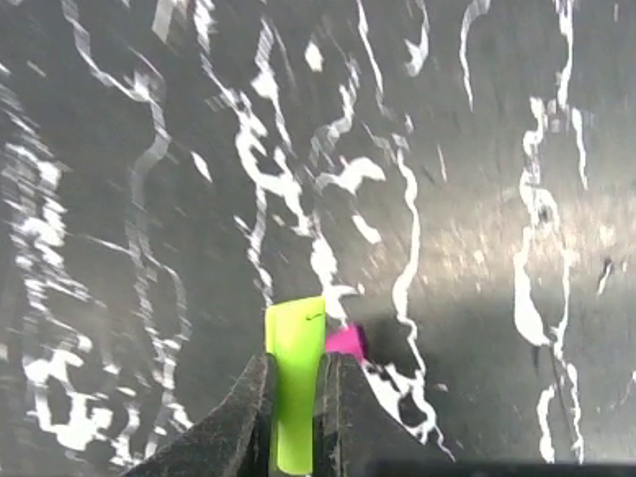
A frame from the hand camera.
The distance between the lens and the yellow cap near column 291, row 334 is 13.9 centimetres.
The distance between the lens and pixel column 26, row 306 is 26.6 centimetres.
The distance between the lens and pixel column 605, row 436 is 21.0 centimetres.
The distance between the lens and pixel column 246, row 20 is 25.4 centimetres.
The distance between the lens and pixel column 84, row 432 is 25.5 centimetres.
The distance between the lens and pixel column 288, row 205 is 24.3 centimetres.
